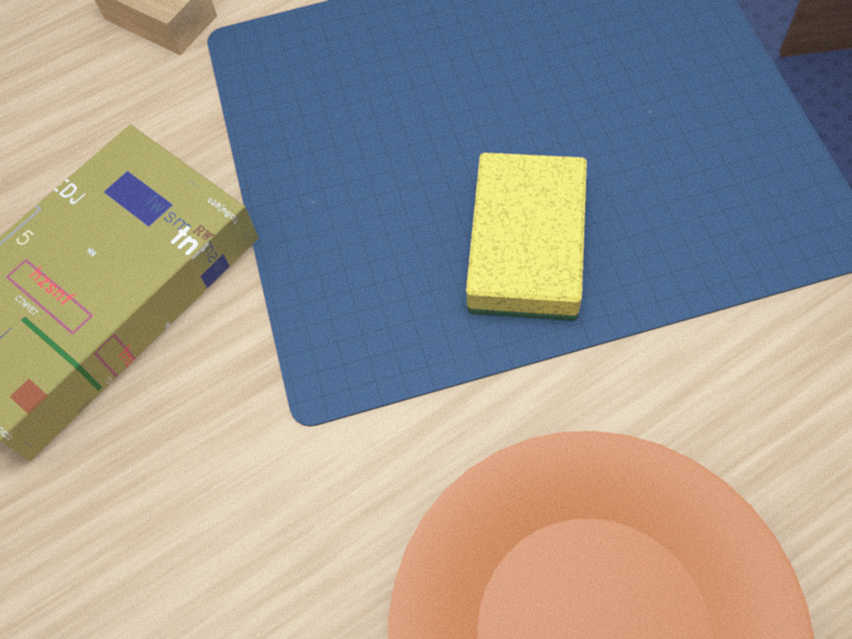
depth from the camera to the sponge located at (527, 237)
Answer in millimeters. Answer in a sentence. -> Relative to the camera, the sponge located at (527, 237) sits at a depth of 505 millimetres.
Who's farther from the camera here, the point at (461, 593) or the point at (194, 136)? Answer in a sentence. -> In terms of distance to the camera, between the point at (461, 593) and the point at (194, 136) the larger belongs to the point at (194, 136).
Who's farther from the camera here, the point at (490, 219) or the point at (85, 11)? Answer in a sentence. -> Of the pair the point at (490, 219) and the point at (85, 11), the one farther out is the point at (85, 11).
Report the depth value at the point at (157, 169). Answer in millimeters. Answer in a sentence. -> The z-distance from the camera to the point at (157, 169) is 531 millimetres.
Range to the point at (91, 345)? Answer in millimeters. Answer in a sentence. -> The distance between the lens and the point at (91, 345) is 480 millimetres.
